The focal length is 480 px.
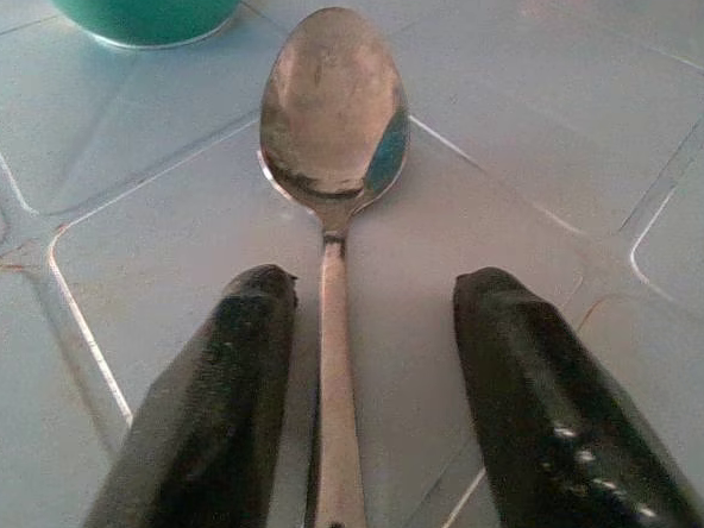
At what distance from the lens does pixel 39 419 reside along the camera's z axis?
0.09 m

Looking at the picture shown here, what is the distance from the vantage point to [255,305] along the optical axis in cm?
8.6

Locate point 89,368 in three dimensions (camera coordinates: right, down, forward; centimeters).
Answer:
(-5.2, 2.1, 9.5)

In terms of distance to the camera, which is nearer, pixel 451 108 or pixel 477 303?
pixel 477 303

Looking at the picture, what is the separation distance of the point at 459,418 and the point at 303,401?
0.095 feet

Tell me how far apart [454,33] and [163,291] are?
148 millimetres

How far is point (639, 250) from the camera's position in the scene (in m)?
0.12

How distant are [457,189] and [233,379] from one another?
8.5cm

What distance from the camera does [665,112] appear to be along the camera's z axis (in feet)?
0.52

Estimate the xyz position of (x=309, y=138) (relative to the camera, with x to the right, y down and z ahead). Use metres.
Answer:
(-0.012, -0.034, 0.131)

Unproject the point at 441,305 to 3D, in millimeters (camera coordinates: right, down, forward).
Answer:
(20, 9, 105)

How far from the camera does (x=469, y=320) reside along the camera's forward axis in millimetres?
99

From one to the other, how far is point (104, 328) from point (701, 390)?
0.399ft

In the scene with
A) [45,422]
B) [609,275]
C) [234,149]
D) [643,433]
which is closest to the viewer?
[643,433]

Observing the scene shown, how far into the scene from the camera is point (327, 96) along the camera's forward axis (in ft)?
0.44

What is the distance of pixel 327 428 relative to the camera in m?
0.09

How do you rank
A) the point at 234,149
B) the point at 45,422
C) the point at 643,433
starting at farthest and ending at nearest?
the point at 234,149
the point at 45,422
the point at 643,433

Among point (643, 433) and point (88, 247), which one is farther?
point (88, 247)

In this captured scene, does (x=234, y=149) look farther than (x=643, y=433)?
Yes

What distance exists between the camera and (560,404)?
6.3 cm

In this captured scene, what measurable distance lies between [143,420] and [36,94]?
13.8 centimetres

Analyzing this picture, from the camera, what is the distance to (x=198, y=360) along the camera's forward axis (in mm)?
70

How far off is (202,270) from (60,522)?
54 mm
